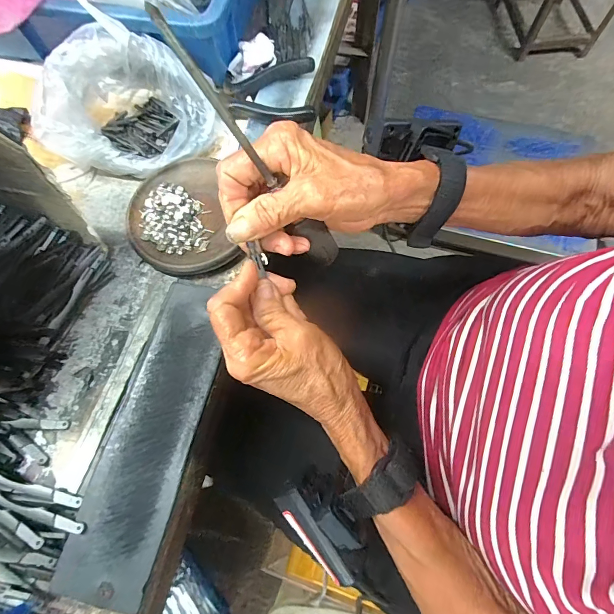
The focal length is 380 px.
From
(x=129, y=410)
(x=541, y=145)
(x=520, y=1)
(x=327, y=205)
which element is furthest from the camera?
(x=520, y=1)

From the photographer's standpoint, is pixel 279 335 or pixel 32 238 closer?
pixel 279 335

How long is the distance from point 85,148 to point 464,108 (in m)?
1.296

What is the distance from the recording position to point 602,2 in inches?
59.11

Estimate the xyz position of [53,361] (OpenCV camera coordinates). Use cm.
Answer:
(-20.0, 4.3, 29.7)

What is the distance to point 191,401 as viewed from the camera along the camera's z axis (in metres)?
0.270

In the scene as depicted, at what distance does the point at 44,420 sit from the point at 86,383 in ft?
0.120

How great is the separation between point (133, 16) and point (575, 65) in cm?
152.1

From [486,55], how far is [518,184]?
1.404m

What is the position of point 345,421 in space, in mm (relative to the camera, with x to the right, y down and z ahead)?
(24, 70, 231)

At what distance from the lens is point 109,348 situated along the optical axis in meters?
0.299

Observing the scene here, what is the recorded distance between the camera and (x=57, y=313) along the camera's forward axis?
0.977ft

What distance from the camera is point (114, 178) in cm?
36.0

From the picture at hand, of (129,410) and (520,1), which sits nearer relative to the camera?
(129,410)

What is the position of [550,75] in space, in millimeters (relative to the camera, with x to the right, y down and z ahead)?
(831, -789, 1280)

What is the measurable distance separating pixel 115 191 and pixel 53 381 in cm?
18.0

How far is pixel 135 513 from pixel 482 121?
1.185 meters

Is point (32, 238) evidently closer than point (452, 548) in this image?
No

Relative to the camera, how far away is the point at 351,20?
1271mm

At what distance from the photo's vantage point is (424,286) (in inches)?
17.00

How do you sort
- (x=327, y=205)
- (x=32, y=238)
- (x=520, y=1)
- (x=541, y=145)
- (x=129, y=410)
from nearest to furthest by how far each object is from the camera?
(x=327, y=205)
(x=129, y=410)
(x=32, y=238)
(x=541, y=145)
(x=520, y=1)

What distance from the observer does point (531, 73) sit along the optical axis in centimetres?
128.3

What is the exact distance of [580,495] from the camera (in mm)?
199
